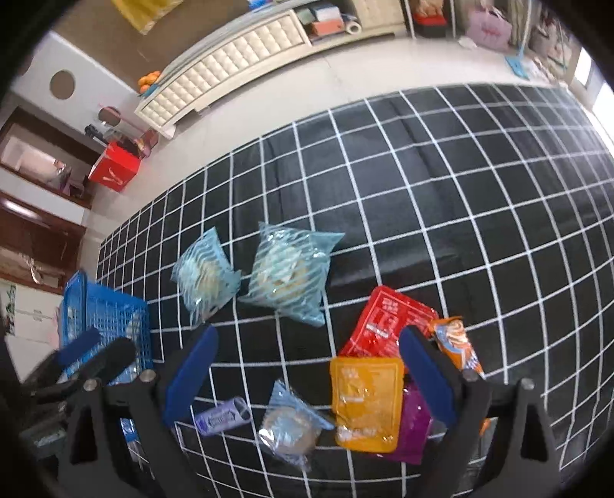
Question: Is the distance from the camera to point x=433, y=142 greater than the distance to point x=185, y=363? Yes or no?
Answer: yes

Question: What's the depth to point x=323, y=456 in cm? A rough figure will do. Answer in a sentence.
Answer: Point x=323, y=456 has a depth from the camera of 17 centimeters.

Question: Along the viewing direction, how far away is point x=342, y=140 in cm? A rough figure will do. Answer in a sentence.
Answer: Along the camera's viewing axis, point x=342, y=140 is 24 centimeters out.

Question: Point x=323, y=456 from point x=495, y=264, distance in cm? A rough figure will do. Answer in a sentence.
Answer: As the crow flies, point x=323, y=456 to point x=495, y=264 is 24 centimeters.

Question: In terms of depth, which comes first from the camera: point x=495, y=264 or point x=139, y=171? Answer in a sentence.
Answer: Out of point x=495, y=264 and point x=139, y=171, closest to the camera is point x=495, y=264.

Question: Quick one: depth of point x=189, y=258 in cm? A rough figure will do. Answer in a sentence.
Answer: The camera sees point x=189, y=258 at a depth of 23 centimeters.

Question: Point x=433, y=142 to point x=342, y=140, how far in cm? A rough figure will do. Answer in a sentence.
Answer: The distance of point x=433, y=142 from point x=342, y=140 is about 10 centimeters.

